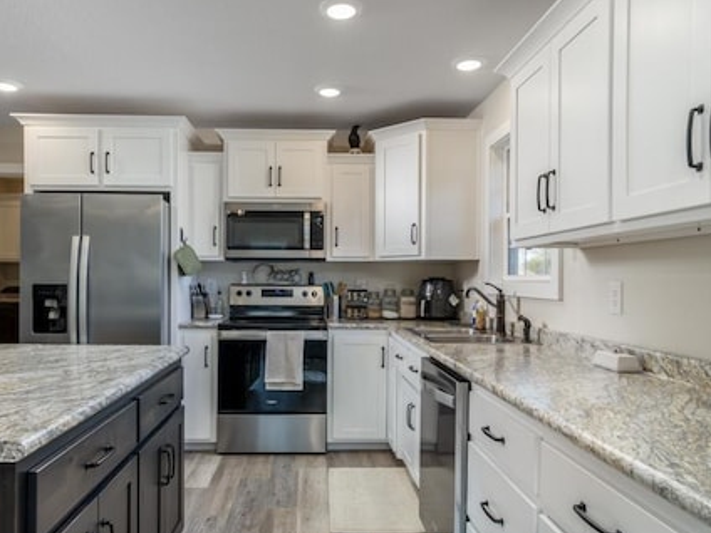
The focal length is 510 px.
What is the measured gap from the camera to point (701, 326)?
1.65 m

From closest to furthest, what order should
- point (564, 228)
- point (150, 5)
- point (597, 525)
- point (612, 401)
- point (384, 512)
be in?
1. point (597, 525)
2. point (612, 401)
3. point (564, 228)
4. point (150, 5)
5. point (384, 512)

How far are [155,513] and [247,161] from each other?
259 cm

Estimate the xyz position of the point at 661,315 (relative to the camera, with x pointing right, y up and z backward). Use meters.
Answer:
(1.05, -0.18, -1.84)

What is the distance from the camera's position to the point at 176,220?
11.8 feet

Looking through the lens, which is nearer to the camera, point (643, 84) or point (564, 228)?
point (643, 84)

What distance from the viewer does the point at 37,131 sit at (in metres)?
3.49

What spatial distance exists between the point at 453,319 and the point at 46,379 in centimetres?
304

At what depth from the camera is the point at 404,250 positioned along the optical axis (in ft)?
12.3

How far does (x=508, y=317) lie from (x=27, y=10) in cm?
293

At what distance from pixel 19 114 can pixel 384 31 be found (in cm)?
262

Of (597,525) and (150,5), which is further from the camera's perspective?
(150,5)

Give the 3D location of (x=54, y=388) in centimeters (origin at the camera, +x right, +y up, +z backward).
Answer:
(-84, -34, -136)

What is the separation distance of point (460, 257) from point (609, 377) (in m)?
1.97

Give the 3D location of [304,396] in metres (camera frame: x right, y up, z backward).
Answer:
(-0.37, -0.92, -3.54)

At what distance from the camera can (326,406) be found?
3562 mm

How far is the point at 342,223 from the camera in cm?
396

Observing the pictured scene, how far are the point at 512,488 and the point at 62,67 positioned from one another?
3136 millimetres

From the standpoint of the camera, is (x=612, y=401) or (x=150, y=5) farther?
(x=150, y=5)

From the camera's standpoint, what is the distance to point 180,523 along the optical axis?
85.9 inches

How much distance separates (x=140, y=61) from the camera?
285 cm

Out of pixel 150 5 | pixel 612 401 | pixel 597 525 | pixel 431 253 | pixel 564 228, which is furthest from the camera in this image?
pixel 431 253

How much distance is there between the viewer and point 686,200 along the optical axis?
1.31 metres
